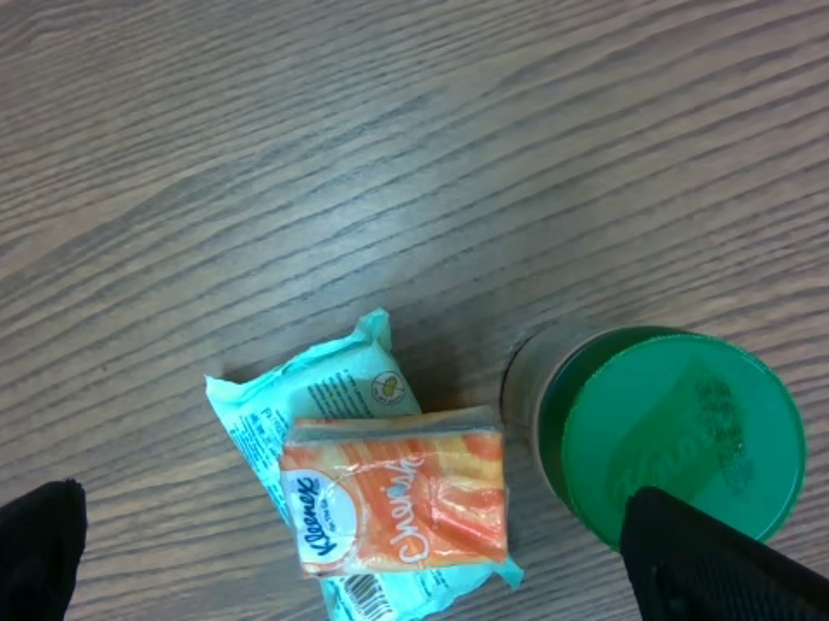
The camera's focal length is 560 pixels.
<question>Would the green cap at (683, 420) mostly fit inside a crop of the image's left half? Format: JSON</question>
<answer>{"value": "no"}</answer>
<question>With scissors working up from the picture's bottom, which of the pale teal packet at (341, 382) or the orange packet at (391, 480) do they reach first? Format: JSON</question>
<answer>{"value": "the orange packet"}</answer>
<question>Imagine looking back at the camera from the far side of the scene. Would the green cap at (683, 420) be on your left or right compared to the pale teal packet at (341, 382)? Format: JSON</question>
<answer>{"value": "left"}</answer>
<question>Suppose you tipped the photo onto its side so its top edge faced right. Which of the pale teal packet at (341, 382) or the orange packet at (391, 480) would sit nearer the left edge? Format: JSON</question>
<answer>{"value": "the orange packet"}</answer>
